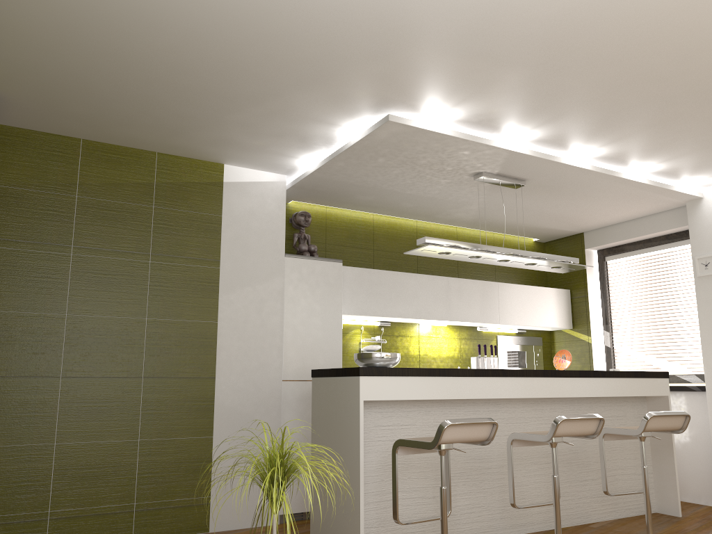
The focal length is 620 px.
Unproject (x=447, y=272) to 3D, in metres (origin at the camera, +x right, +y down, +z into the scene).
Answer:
(0.95, 0.05, 6.44)

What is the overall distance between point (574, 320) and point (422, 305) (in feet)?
6.65

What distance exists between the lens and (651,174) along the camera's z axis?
5158mm

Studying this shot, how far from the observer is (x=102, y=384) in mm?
4188

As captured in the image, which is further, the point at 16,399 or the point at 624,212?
the point at 624,212

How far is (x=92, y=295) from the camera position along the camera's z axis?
425 centimetres

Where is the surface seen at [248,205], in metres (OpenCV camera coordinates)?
(-0.86, -0.49, 4.94)

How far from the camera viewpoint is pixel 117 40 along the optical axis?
3139 millimetres

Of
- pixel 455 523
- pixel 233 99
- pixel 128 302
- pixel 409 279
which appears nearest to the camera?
pixel 233 99

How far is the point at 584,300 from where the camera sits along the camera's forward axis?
6665 mm

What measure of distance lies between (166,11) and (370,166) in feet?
6.93

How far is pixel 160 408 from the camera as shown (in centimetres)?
435

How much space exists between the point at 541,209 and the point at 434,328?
5.14 feet

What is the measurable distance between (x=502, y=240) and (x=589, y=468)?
2.85 m

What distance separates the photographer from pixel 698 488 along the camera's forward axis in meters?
5.41

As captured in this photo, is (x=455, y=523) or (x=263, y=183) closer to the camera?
(x=455, y=523)

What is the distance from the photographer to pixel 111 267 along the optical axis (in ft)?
14.2

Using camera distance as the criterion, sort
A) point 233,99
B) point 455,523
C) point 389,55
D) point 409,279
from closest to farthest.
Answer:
1. point 389,55
2. point 233,99
3. point 455,523
4. point 409,279

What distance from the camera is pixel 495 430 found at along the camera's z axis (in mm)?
3310

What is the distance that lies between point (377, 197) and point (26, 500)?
3461 mm

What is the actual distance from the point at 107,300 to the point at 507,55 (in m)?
3.05

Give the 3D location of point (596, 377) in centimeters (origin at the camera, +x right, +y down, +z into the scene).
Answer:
(182, 84, 466)

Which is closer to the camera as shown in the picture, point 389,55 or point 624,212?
point 389,55
